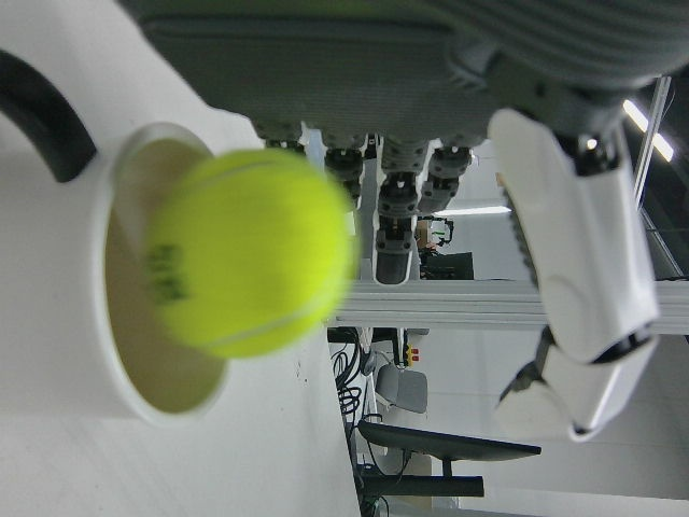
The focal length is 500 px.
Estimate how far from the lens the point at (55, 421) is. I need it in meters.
0.225 meters
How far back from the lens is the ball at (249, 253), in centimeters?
13.4 centimeters
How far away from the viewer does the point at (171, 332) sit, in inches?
5.8 inches
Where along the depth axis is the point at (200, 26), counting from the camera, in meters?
0.081 meters
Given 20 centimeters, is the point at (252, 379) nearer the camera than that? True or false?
False
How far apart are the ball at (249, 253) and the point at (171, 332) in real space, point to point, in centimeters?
3.7 centimeters
